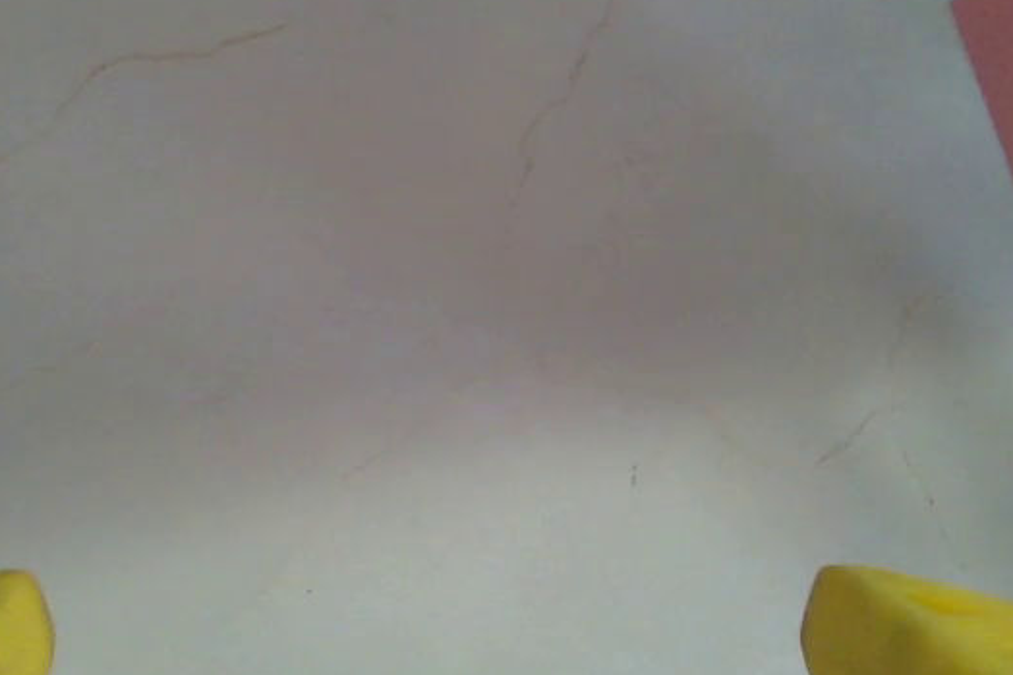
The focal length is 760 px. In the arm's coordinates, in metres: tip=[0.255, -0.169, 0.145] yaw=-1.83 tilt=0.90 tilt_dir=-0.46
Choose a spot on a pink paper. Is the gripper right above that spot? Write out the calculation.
Pink paper: at (1002, 76)
Where the gripper would land: (310, 644)
Offset right in the picture ≈ 0.184 m
Offset up in the picture ≈ 0.149 m
Picture right, in the arm's axes = (cos(yaw), sin(yaw)) = (cos(-1.83), sin(-1.83)) = (-0.256, -0.967)
Picture up, in the arm's axes = (-sin(yaw), cos(yaw)) = (0.967, -0.256)
Move = offset right × picture right + offset up × picture up = 0.184 × (-0.256, -0.967) + 0.149 × (0.967, -0.256) = (0.097, -0.216) m
Goal = tip + move = (0.255, -0.169) + (0.097, -0.216) = (0.352, -0.385) m
Length of the move = √(0.097² + (-0.216)²) = 0.237 m
Lined up (within 0.02 m)? 0.237 ≥ 0.02, so no
